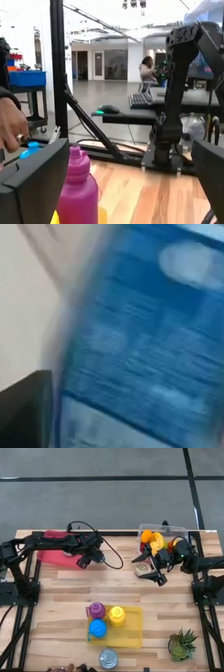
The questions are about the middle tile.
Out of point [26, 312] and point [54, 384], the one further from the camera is point [26, 312].
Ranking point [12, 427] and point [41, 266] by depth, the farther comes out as point [41, 266].
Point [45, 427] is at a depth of 9.8 cm.
